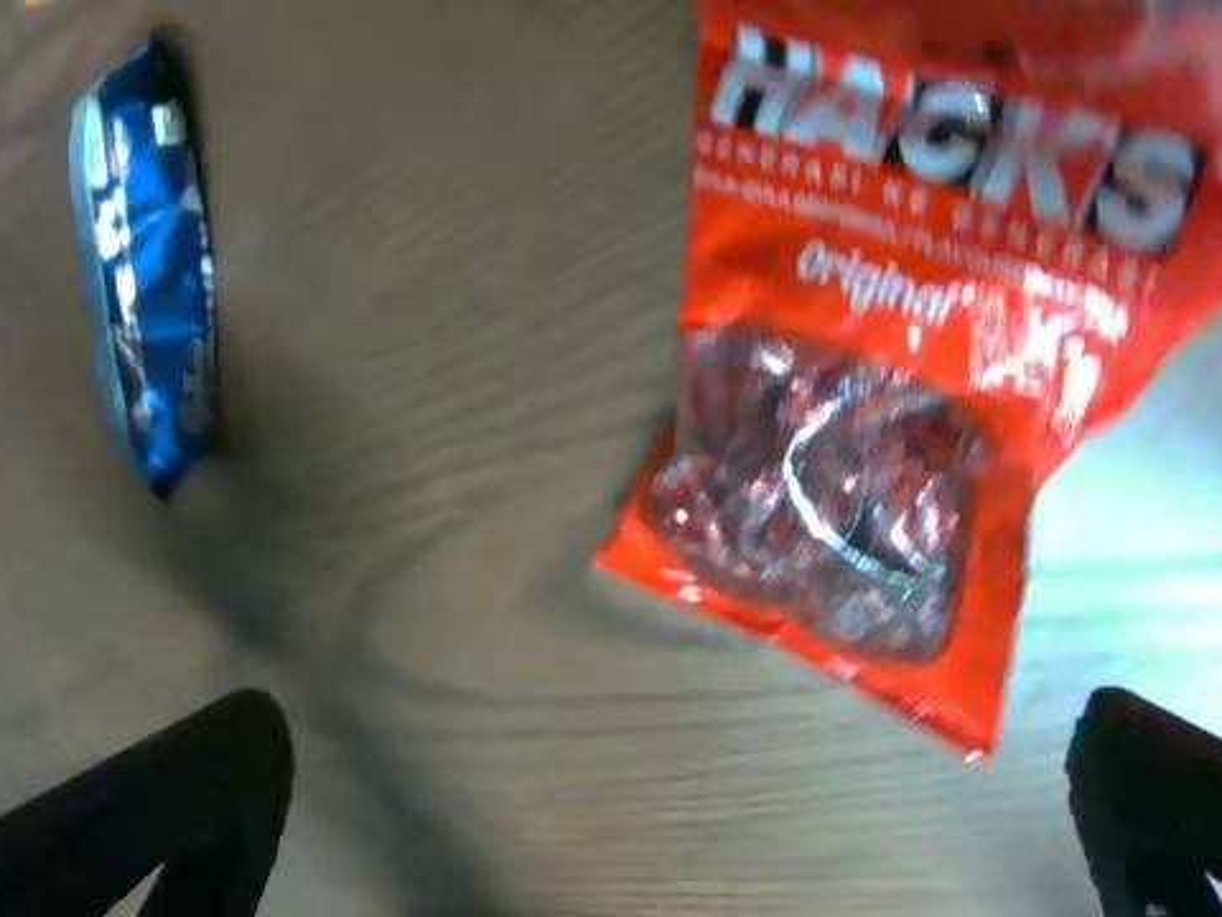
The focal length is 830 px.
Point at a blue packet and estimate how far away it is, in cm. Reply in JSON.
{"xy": [143, 255], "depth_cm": 25.5}
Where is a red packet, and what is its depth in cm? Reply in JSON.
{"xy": [882, 383], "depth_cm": 16.6}
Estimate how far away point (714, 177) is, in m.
0.167
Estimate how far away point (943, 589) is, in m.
0.179
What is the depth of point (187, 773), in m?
0.076
